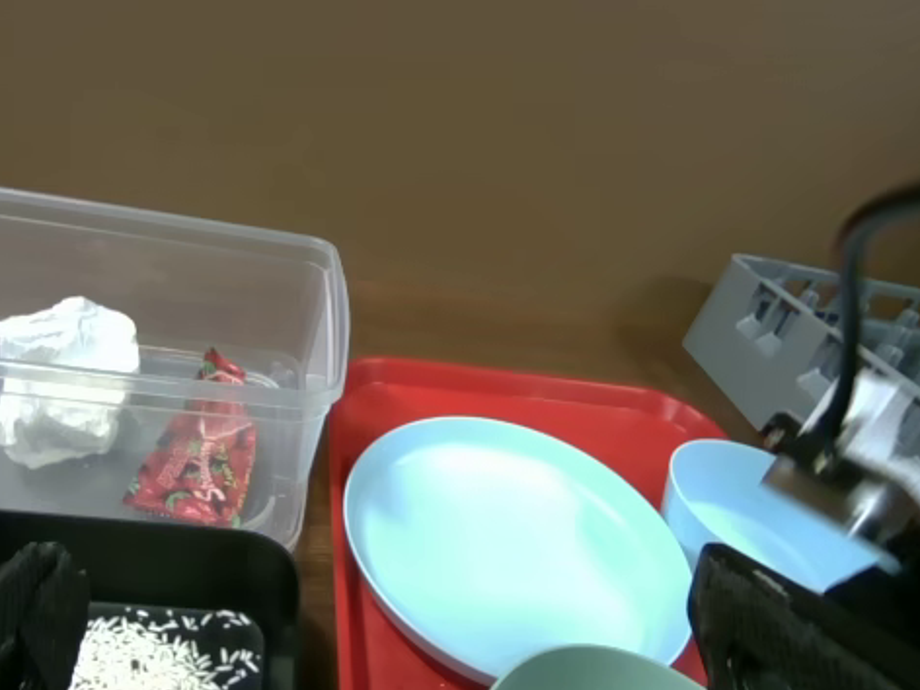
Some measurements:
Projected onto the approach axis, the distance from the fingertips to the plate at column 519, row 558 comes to 18.6 centimeters.
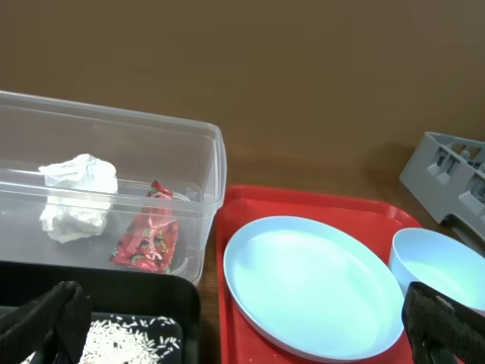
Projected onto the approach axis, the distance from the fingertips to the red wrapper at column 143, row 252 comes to 18.6 centimeters.
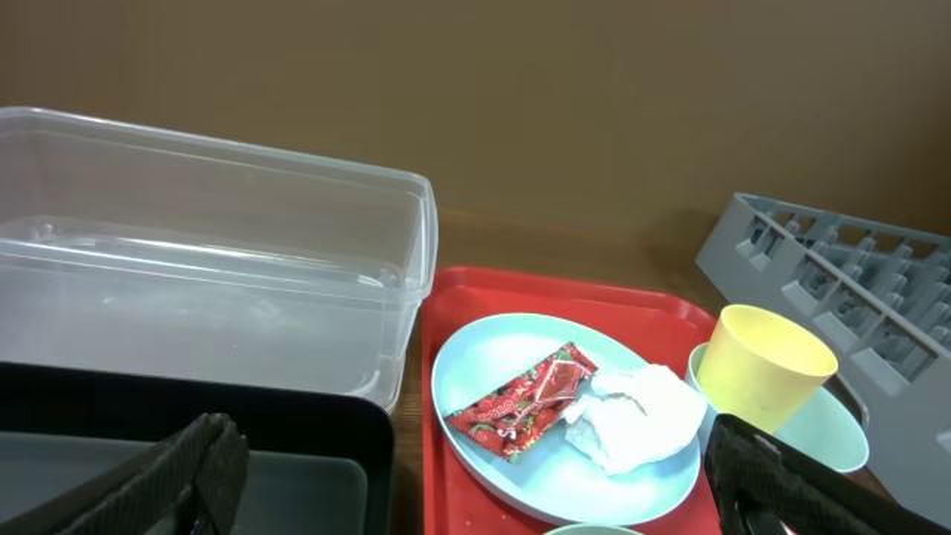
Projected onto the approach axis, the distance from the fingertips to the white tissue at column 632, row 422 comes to 16.1 centimeters.
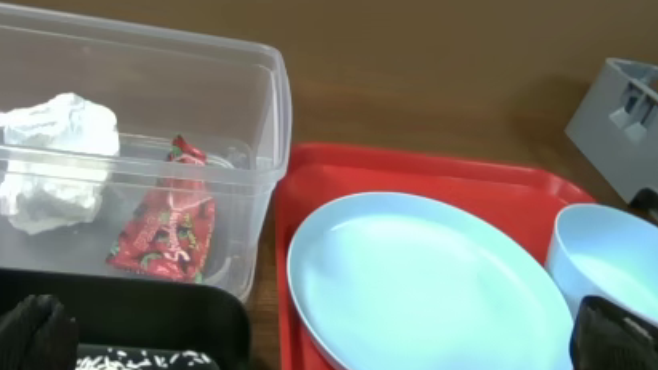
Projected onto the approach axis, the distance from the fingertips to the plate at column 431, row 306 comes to 18.7 centimeters.
